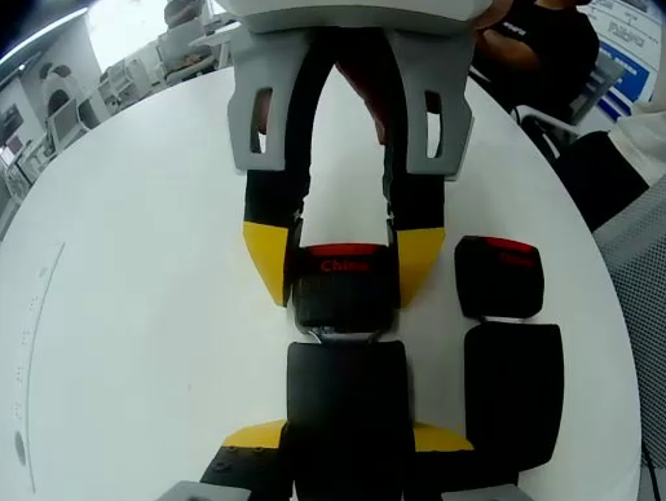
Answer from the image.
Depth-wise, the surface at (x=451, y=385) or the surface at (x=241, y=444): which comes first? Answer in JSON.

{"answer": "surface at (x=241, y=444)"}

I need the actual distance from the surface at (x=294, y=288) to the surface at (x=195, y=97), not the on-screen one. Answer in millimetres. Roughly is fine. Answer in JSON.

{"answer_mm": 370}

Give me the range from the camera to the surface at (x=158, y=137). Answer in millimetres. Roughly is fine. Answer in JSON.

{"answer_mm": 270}

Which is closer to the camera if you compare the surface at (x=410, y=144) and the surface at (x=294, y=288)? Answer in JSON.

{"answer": "surface at (x=410, y=144)"}

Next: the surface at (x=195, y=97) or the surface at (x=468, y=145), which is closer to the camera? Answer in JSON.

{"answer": "surface at (x=468, y=145)"}

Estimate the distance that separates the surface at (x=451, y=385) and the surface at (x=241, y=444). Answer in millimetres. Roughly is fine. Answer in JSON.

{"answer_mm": 103}

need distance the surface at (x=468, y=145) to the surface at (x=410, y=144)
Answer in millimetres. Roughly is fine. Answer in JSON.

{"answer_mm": 174}

